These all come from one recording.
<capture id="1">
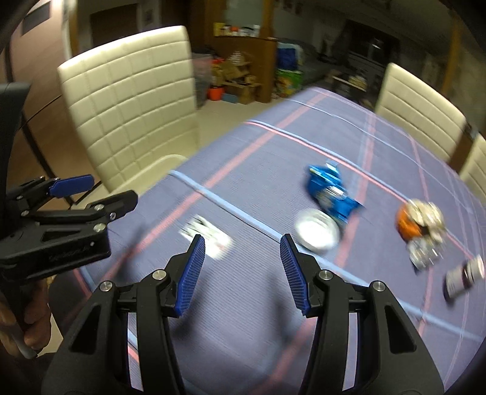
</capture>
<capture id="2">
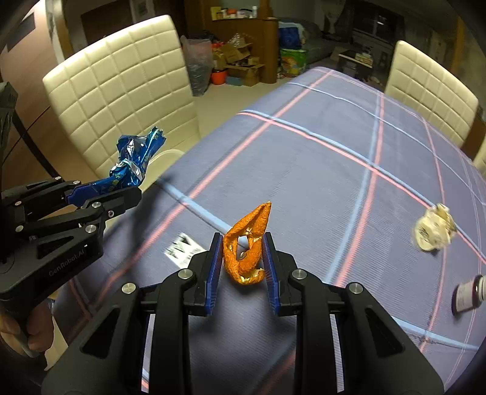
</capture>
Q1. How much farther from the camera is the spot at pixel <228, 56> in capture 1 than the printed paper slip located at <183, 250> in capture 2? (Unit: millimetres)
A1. 1797 mm

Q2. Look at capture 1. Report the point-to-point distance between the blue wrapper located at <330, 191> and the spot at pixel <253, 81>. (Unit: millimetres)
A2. 2285 mm

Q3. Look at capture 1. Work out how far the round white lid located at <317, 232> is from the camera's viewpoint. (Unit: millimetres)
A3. 169 mm

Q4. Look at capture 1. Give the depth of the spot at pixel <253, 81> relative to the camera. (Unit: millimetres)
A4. 1995 mm

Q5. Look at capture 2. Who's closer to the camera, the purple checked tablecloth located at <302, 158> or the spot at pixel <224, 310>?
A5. The spot at pixel <224, 310>

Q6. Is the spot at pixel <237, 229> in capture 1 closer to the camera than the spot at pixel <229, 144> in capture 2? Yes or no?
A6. Yes

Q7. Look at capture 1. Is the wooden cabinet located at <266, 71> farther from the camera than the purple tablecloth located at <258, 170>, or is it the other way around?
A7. The wooden cabinet

